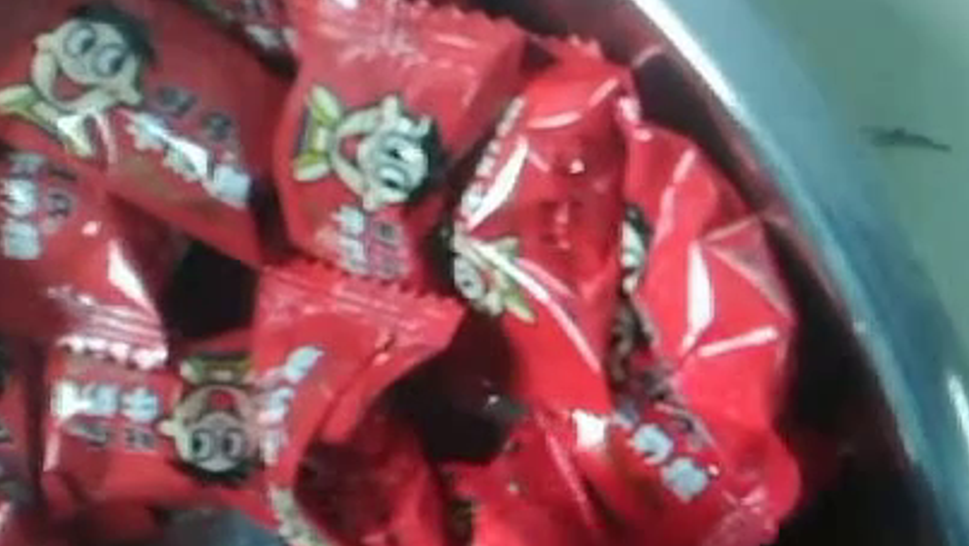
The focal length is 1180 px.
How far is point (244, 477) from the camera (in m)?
0.143
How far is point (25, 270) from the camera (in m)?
0.140
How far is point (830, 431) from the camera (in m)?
0.112
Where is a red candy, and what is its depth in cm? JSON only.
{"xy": [405, 82], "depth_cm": 12.7}
